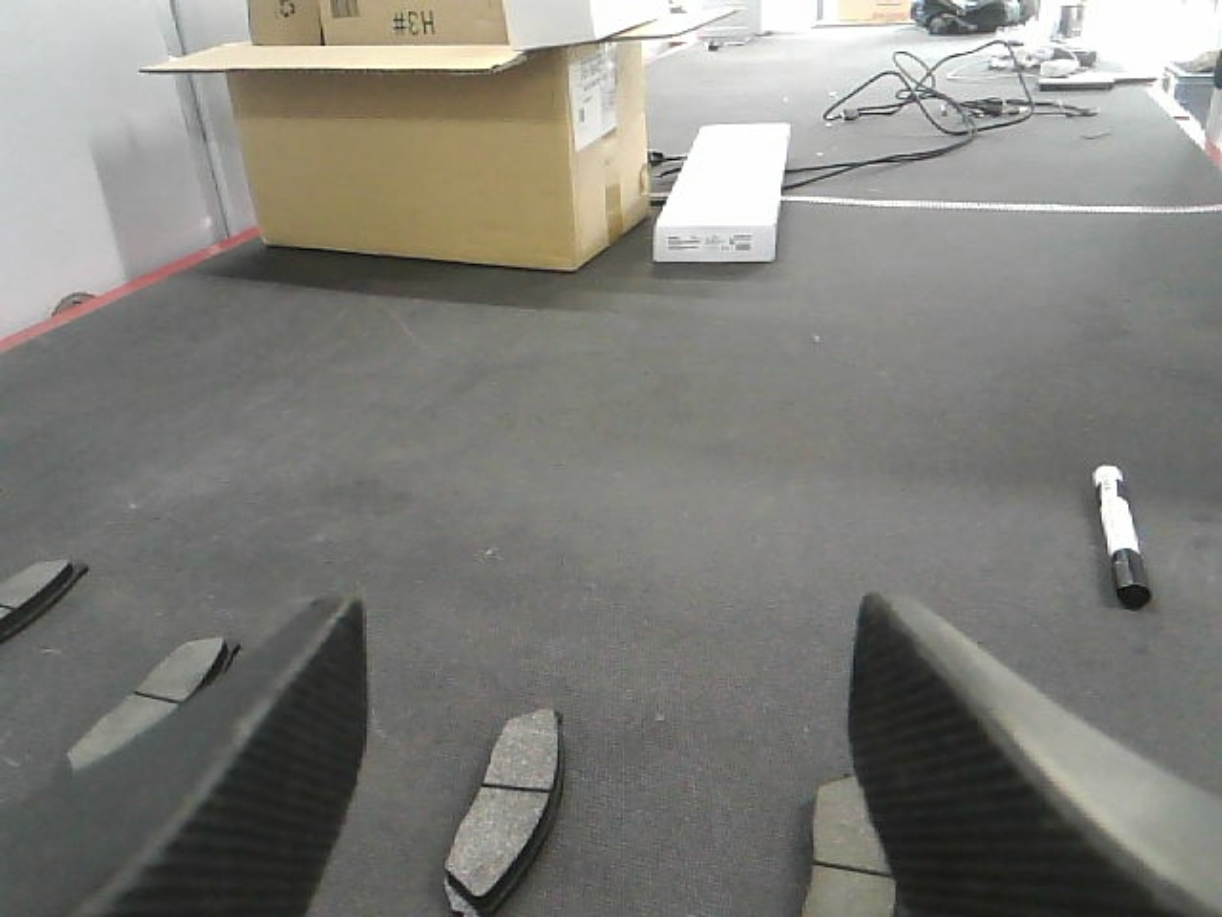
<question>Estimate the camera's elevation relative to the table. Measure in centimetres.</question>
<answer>35.5 centimeters</answer>
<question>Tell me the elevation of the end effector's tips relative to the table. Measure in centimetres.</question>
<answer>27.2 centimeters</answer>
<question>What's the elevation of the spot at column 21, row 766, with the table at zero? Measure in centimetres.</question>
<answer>0.0 centimeters</answer>
